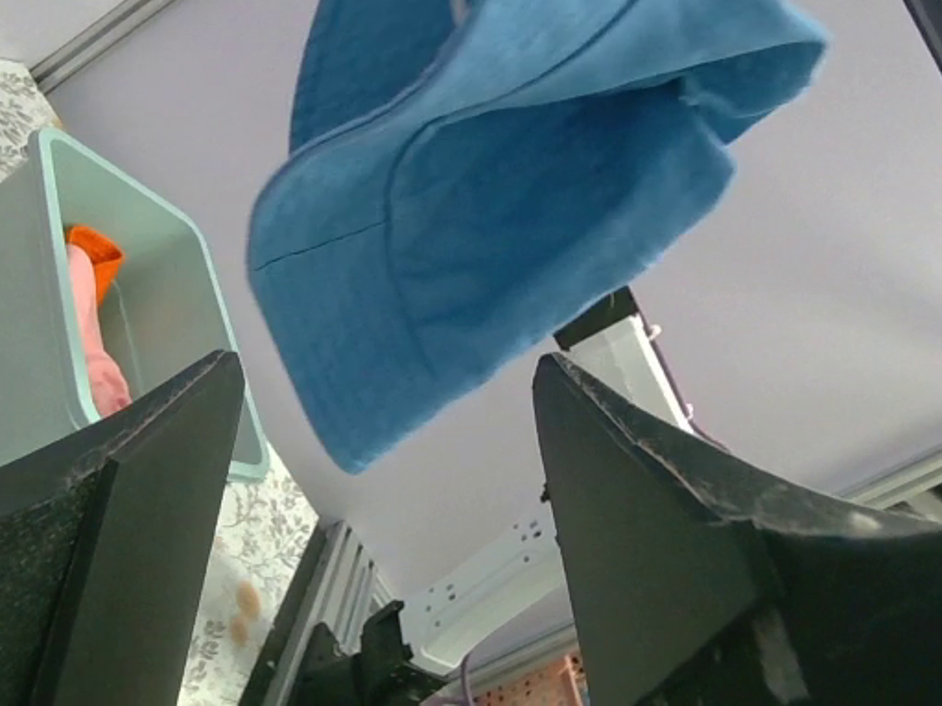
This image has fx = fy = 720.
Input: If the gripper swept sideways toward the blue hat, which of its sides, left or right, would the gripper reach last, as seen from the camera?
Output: Right
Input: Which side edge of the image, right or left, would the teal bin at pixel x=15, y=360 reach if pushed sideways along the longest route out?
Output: Right
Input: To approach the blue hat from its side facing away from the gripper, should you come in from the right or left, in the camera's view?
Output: Right
